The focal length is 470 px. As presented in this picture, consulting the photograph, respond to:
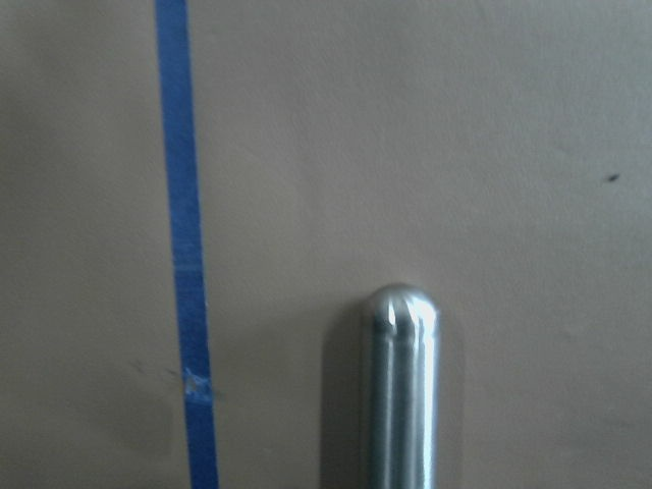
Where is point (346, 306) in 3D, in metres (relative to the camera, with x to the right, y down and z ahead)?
(0.007, 0.020, 0.158)

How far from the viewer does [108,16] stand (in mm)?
142

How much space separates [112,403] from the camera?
0.163 m

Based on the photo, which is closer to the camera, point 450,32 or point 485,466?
point 450,32

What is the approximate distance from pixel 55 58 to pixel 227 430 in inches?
5.19

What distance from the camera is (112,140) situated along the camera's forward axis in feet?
0.484

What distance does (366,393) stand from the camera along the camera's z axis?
0.157 metres

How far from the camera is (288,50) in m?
0.144

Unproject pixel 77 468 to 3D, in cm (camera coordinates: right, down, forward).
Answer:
(-8.8, 7.8, 16.7)

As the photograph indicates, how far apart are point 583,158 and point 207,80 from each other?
120mm

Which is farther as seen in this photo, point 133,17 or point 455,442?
point 455,442

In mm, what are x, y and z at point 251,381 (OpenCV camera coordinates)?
(-26, 46, 162)

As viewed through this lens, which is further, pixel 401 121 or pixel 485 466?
pixel 485 466

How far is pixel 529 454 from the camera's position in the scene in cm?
16.8

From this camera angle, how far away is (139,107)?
0.479ft

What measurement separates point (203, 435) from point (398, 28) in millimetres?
149

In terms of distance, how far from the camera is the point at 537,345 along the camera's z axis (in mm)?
161

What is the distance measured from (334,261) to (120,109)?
0.268 feet

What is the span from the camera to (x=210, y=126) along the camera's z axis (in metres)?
0.147

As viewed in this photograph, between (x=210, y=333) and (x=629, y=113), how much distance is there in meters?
0.152

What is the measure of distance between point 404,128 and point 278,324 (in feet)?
0.248
